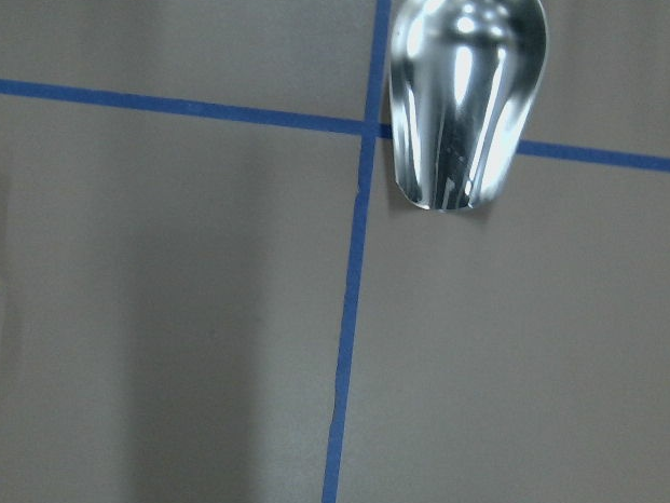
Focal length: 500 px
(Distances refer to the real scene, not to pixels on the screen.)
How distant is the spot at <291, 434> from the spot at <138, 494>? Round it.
11 centimeters.

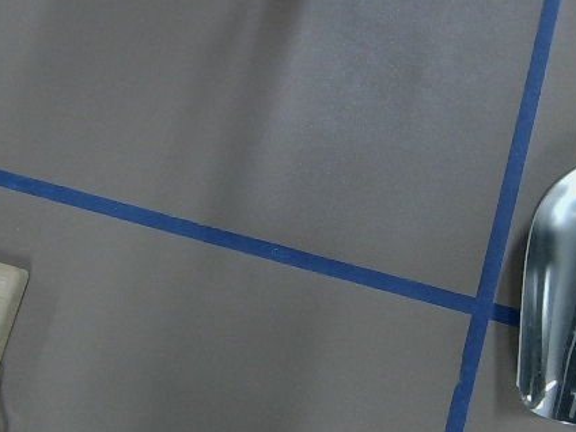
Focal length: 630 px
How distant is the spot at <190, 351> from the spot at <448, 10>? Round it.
26 centimeters.

